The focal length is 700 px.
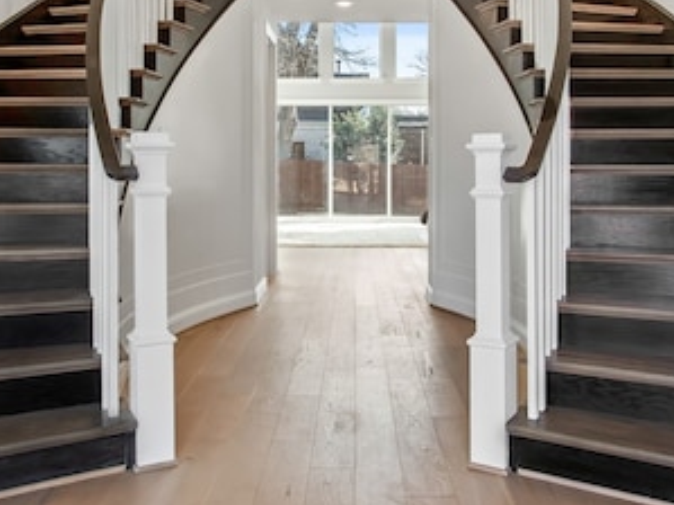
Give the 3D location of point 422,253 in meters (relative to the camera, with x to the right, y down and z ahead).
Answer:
(0.97, -0.01, 7.88)

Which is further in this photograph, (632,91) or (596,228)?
(632,91)

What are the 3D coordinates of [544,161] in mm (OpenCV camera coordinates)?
(733, -326, 2437)

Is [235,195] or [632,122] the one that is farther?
[235,195]

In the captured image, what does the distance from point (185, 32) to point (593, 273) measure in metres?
2.70

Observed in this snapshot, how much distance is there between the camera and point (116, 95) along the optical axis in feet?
11.2

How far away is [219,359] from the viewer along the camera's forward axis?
3801 mm

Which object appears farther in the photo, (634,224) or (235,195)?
(235,195)

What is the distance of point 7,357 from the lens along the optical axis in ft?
8.51

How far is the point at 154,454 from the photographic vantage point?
2.51 meters

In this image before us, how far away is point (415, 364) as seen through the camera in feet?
12.0

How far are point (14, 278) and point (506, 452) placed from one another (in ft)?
6.47

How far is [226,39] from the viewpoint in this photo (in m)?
4.62

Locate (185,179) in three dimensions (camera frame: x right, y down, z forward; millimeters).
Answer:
(-932, -468, 4385)

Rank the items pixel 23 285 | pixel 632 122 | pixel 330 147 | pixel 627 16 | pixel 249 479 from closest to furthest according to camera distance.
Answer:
pixel 249 479
pixel 23 285
pixel 632 122
pixel 627 16
pixel 330 147

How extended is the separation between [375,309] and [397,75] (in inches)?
287

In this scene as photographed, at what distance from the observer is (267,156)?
18.8 ft

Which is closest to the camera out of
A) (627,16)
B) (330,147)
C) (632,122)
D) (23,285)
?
(23,285)

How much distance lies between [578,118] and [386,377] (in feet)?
5.57

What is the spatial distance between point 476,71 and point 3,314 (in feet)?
9.83

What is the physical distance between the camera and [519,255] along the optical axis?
4.05 m

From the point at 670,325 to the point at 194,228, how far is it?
2.93 m

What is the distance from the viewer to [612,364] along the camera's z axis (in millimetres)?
2488
